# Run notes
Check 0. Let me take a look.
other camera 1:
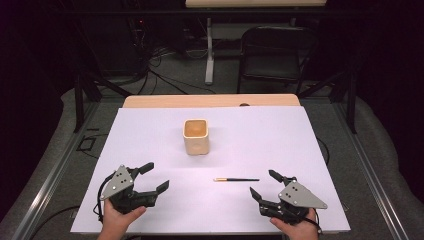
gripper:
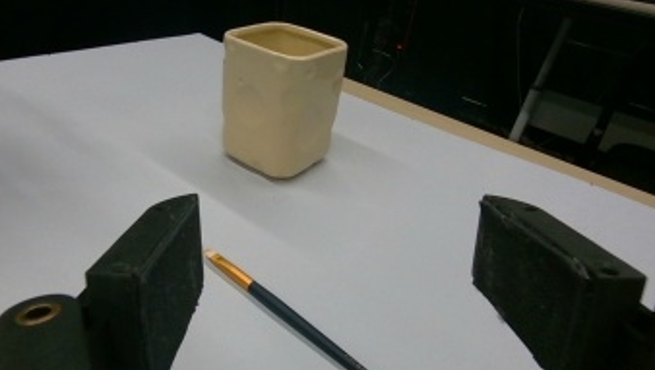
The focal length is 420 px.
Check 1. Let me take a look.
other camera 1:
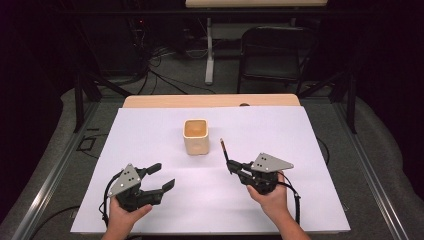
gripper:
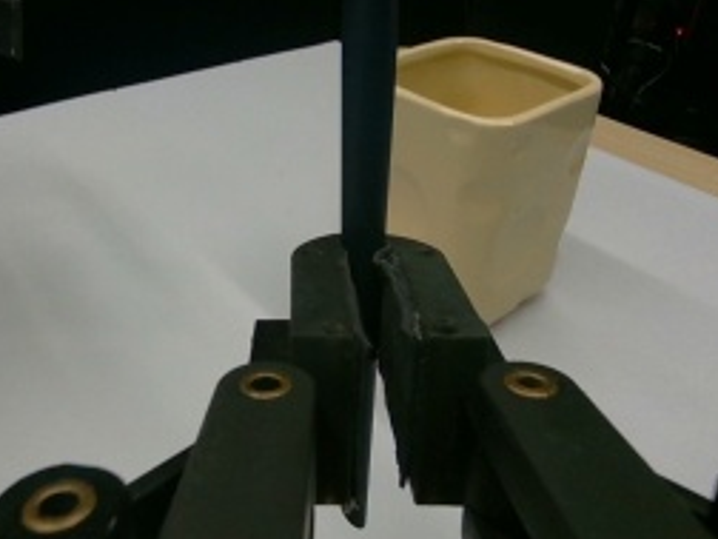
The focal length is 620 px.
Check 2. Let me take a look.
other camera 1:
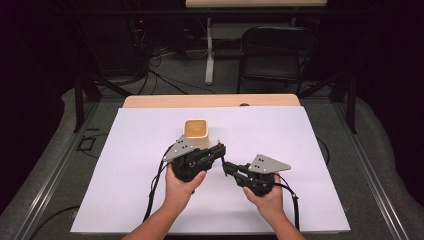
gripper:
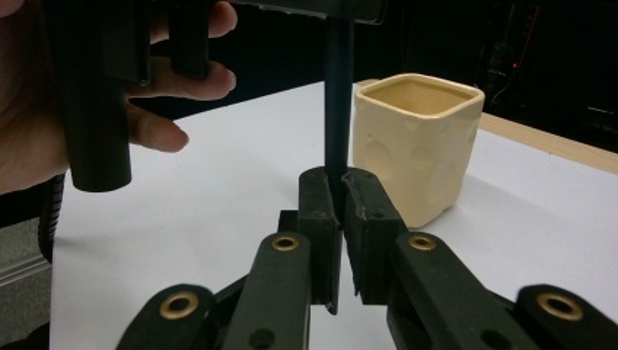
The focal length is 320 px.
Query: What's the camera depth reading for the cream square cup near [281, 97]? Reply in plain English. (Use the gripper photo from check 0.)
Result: The depth is 31.7 cm.
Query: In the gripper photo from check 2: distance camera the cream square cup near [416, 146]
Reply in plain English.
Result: Roughly 22.6 cm.
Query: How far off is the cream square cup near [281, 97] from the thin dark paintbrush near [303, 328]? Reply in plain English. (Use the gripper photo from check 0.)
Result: Looks like 16.9 cm.
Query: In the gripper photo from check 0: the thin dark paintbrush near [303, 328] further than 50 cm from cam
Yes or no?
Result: no
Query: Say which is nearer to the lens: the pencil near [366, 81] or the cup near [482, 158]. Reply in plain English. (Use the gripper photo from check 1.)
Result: I'd say the pencil.
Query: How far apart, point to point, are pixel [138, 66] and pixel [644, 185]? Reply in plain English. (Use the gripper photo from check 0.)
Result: About 104.1 cm apart.
